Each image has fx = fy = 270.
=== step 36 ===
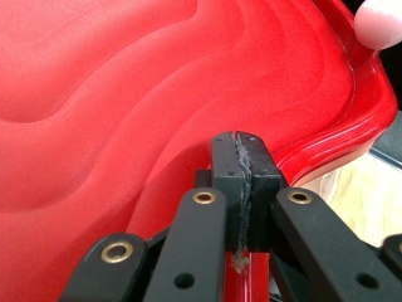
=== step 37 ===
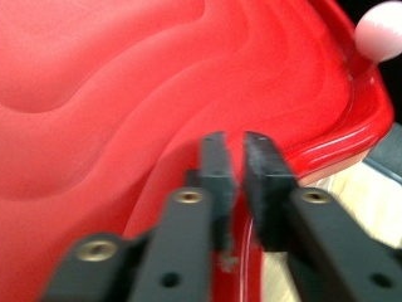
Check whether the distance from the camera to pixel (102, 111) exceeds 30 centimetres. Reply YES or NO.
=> NO
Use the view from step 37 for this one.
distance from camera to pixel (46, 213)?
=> Around 12.4 centimetres
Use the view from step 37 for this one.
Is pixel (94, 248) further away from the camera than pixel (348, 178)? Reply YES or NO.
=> NO
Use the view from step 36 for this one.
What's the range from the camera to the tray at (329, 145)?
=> Around 13.0 centimetres
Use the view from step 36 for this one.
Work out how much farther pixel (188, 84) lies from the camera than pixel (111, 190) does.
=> Around 3.4 centimetres
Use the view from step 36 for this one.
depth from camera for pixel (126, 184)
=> Around 13.9 centimetres
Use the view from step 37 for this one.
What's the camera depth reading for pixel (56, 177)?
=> Around 13.4 centimetres
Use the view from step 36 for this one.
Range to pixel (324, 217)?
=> Around 6.5 centimetres
